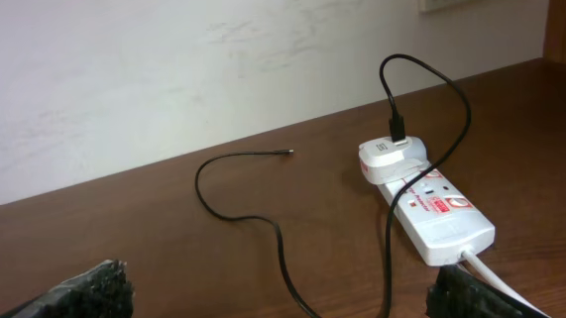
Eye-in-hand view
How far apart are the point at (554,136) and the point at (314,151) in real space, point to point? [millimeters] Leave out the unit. 315
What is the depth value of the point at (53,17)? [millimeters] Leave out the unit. 502
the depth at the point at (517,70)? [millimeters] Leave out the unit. 598
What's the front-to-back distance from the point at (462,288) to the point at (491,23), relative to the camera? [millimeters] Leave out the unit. 502
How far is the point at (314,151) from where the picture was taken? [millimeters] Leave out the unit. 519
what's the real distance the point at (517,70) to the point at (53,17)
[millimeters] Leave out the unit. 810
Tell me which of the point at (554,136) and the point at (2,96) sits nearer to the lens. point at (554,136)
